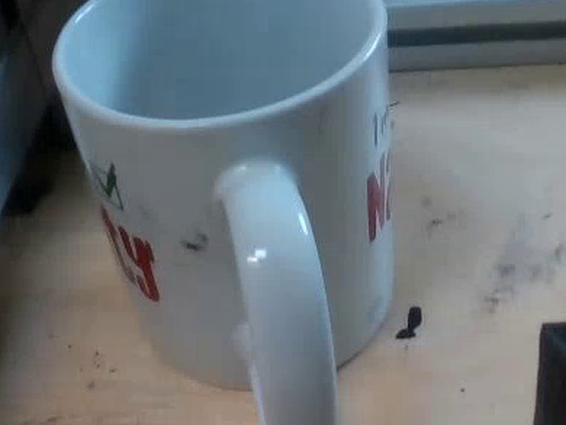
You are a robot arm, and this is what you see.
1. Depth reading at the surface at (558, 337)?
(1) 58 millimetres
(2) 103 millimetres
2
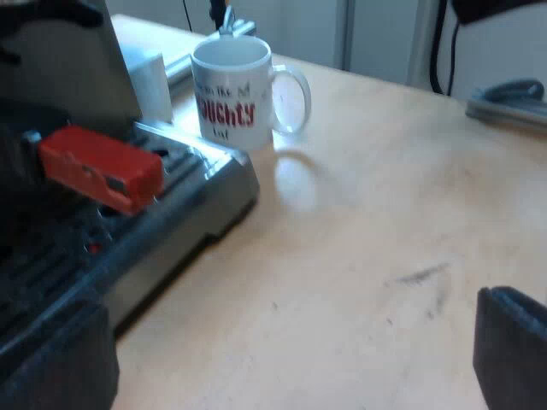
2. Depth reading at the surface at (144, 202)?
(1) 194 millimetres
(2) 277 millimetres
1
